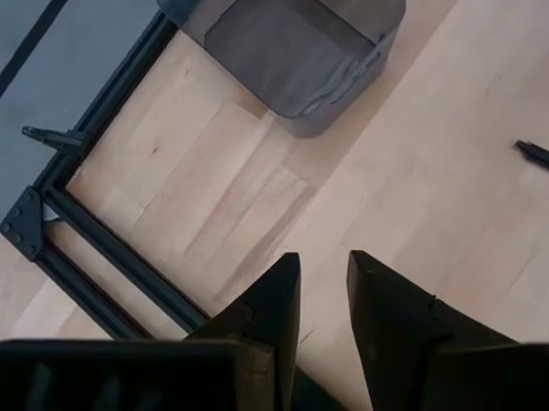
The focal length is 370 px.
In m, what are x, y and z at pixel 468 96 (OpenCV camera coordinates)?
(0.182, -0.102, 0.341)

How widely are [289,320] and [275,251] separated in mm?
284

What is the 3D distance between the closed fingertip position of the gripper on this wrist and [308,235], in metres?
0.248

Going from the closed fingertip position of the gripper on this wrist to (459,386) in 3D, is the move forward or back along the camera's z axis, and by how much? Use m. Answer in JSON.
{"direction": "back", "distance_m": 0.064}

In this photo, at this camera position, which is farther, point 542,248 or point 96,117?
point 96,117

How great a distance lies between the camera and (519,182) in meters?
0.321

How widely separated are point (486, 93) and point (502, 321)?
0.207 metres

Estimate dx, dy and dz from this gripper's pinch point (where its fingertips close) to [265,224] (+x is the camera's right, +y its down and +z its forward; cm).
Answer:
(-2.1, -0.1, 25.8)

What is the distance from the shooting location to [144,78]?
419 mm

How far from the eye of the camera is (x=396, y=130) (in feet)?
1.154

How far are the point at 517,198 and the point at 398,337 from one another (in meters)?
0.321

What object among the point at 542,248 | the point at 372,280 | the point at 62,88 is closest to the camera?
the point at 372,280

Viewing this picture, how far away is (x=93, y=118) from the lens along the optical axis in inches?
16.03

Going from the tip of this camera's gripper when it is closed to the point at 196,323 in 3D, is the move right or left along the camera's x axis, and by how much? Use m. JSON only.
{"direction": "left", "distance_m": 0.086}

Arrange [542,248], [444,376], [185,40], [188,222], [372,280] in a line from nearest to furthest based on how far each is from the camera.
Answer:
[444,376], [372,280], [542,248], [188,222], [185,40]

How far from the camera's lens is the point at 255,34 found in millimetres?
396

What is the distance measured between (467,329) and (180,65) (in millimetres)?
415

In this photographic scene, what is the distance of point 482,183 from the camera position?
1.077ft

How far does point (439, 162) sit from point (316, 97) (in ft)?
0.443

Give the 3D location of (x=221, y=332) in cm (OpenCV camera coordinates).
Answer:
(-0.9, 2.2, 6.3)

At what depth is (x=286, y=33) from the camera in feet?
1.277

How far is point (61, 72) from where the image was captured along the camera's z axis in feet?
5.026

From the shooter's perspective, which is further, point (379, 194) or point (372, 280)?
point (379, 194)

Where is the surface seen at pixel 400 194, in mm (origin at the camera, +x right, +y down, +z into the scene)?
(118, -10, 343)

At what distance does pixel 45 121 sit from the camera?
4.963 feet

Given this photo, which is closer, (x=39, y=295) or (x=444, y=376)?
(x=444, y=376)

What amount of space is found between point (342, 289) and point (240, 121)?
198mm
